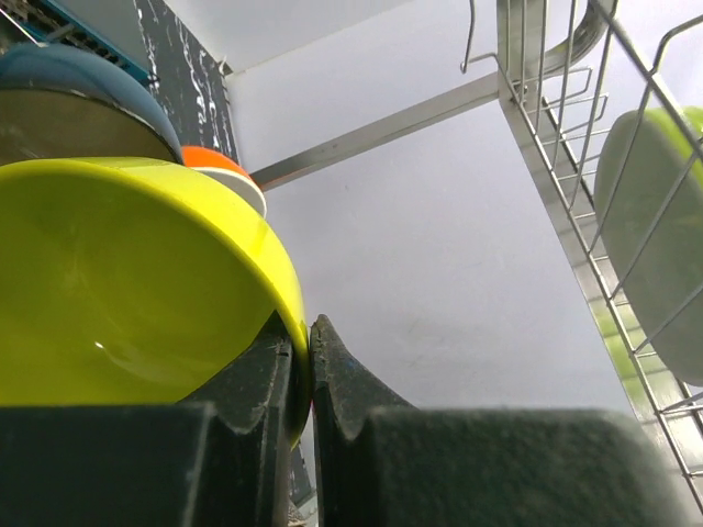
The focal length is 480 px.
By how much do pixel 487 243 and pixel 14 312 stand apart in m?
0.66

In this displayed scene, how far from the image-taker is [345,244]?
0.77m

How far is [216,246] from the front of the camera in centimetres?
15.5

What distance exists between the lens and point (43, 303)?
0.15 metres

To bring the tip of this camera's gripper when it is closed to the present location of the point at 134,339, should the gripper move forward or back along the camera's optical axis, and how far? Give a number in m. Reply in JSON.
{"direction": "forward", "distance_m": 0.022}

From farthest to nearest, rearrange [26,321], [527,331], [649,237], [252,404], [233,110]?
1. [233,110]
2. [527,331]
3. [649,237]
4. [26,321]
5. [252,404]

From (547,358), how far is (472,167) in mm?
302

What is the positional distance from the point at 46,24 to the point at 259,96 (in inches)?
20.78

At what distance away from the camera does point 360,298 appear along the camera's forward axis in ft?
2.46

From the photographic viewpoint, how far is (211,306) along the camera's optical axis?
16.8 centimetres

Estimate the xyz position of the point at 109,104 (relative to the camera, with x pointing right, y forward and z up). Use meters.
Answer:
(-0.103, 0.193, 0.068)

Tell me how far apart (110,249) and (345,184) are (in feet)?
2.15

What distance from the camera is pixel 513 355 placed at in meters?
0.69

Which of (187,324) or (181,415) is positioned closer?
(181,415)

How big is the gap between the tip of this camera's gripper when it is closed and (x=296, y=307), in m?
0.03

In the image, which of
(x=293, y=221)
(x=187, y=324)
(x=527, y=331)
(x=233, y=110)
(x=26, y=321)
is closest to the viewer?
(x=26, y=321)

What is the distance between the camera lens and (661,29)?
724 mm

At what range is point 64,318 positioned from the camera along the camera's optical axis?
0.16 meters

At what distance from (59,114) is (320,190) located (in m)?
0.61

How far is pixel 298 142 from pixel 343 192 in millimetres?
131

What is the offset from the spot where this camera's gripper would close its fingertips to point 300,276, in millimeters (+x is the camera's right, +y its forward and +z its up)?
(-70, 633, -2)

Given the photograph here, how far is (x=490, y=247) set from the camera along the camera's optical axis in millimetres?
724

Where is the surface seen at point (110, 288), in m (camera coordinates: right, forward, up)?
(-0.087, 0.164, -0.009)

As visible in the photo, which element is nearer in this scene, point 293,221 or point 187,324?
point 187,324

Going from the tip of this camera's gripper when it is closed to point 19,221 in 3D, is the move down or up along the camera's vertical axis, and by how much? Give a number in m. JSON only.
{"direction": "up", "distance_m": 0.032}

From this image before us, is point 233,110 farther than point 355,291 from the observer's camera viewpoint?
Yes

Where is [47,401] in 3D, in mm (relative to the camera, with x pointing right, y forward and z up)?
(-101, 148, -46)
